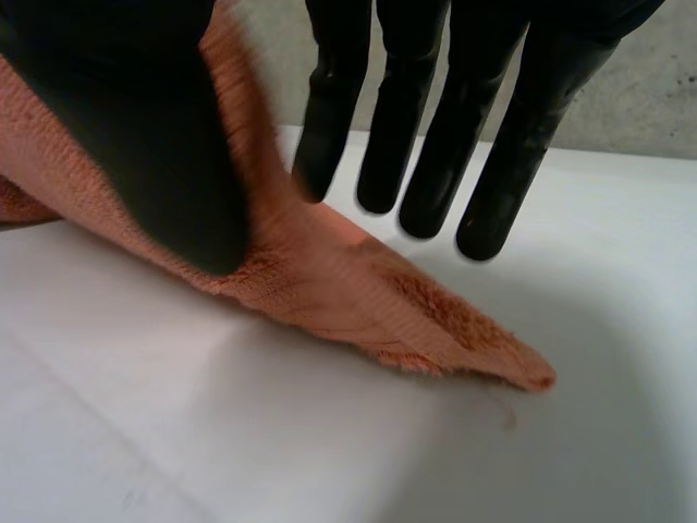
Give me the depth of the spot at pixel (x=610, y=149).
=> 48 centimeters
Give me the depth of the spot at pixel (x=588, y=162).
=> 42 centimeters
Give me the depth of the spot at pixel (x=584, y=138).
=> 49 centimeters
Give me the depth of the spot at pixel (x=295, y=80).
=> 72 centimeters
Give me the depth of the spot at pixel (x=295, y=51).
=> 70 centimeters
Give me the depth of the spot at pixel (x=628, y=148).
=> 47 centimeters
